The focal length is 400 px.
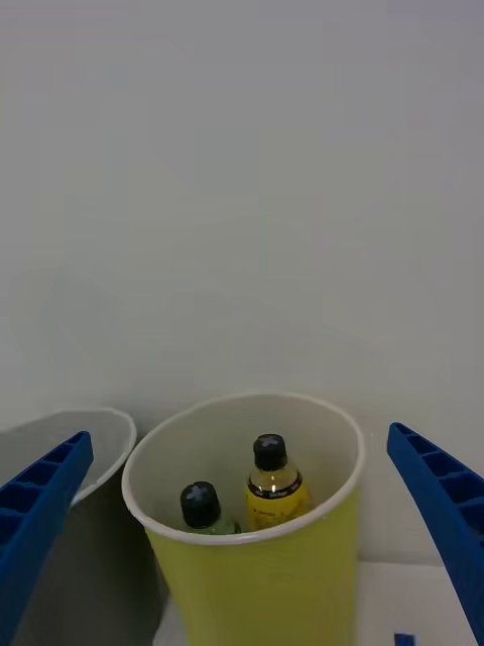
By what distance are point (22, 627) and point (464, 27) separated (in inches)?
23.36

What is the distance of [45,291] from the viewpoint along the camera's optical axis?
18.43 inches

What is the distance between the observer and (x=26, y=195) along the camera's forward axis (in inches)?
17.36

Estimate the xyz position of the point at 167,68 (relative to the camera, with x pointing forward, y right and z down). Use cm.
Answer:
(37.7, -7.0, -24.6)

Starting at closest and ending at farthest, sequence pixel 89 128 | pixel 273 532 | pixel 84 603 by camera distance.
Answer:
pixel 273 532 → pixel 84 603 → pixel 89 128

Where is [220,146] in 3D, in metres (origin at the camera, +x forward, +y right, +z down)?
(0.384, -0.020, -0.172)

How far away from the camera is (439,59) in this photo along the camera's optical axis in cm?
32.6

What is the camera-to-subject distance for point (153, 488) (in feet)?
1.204

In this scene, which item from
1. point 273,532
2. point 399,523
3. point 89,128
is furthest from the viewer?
point 399,523

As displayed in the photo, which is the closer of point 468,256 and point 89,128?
point 468,256

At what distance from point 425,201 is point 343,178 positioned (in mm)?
76

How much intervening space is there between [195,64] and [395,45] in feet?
0.587

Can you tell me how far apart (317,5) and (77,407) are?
1.628 ft

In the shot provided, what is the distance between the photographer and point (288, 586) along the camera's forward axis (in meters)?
0.270

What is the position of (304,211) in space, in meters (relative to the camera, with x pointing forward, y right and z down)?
(0.380, 0.061, -0.108)

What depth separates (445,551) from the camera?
101mm

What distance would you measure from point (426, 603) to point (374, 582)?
2.10 inches

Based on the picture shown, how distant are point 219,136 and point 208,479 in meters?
0.355

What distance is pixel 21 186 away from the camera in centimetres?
44.0

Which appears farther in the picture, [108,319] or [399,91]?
[108,319]

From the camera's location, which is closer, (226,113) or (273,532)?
(273,532)

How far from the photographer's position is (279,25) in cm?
34.7

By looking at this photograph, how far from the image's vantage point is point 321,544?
26.7cm
